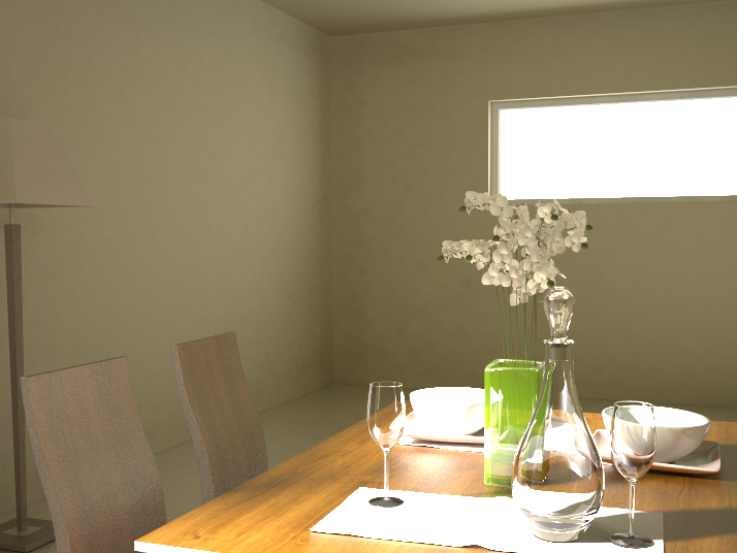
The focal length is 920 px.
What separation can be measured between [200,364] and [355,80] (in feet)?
18.4

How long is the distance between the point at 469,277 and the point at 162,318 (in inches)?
115

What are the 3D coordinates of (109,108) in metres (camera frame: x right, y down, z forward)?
(-1.41, -0.91, 5.00)

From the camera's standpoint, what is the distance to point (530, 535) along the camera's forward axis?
155 cm

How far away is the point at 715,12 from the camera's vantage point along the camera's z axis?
679cm

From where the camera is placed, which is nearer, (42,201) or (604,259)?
(42,201)

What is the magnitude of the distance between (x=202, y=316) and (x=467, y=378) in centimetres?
258

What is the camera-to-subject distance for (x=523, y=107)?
292 inches

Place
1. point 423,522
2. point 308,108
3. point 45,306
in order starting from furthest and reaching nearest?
point 308,108, point 45,306, point 423,522

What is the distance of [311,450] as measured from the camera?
220 centimetres

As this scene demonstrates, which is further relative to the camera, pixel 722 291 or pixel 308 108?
pixel 308 108

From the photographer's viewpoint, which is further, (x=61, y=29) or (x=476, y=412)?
(x=61, y=29)

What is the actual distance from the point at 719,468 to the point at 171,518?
2.92 meters

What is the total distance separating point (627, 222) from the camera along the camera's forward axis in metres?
7.07

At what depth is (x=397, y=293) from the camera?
25.4ft

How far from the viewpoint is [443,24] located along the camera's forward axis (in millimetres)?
7439

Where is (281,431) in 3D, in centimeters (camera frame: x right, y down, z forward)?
(-58, 104, 607)

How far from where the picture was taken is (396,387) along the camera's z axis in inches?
67.9

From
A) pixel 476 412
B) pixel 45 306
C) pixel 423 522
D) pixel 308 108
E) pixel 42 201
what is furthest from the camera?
pixel 308 108

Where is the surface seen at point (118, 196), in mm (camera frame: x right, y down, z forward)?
(-1388, -443, 5068)

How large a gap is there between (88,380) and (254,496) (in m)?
0.53

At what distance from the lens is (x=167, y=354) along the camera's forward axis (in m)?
5.54

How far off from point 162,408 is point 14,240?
191 cm
